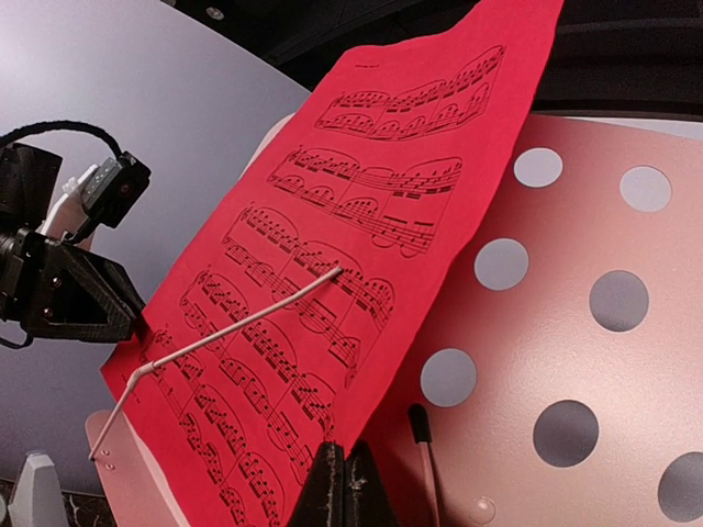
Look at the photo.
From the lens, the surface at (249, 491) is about 136 millimetres away.
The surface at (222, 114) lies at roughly 634 millimetres from the camera.
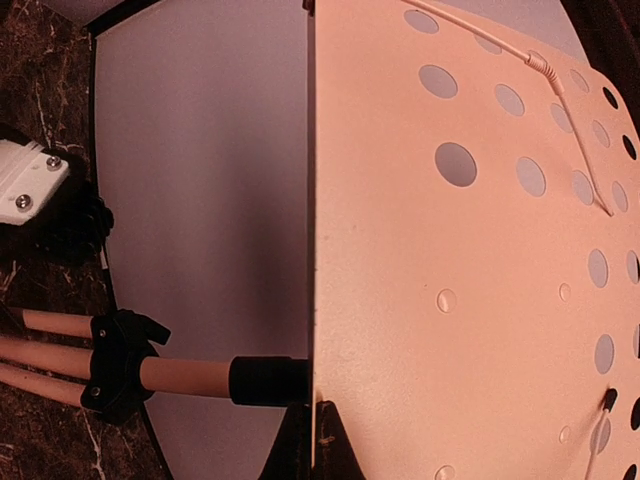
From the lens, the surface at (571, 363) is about 108 millimetres away.
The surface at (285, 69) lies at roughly 517 millimetres from the camera.
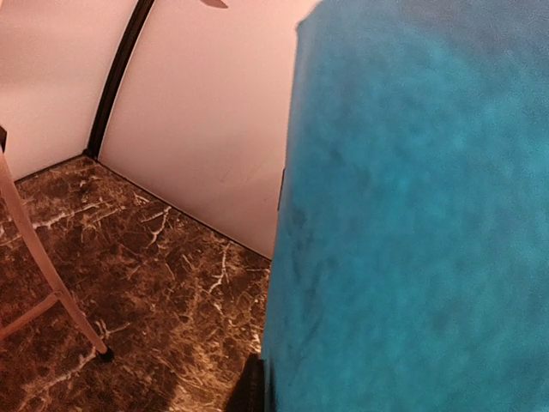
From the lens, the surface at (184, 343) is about 417 millimetres away.
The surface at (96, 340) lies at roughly 294 millimetres from the camera.
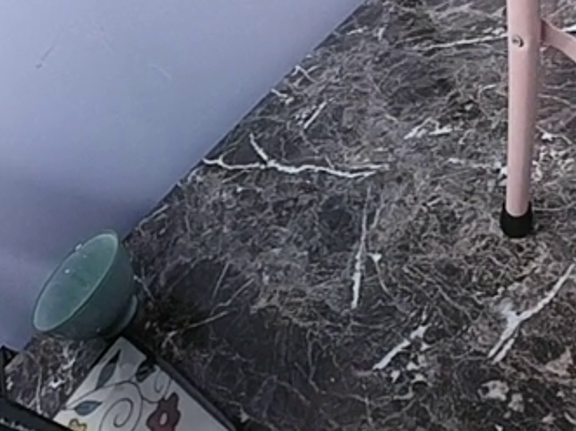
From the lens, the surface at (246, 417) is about 371 millimetres away.
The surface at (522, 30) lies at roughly 207 millimetres from the camera.
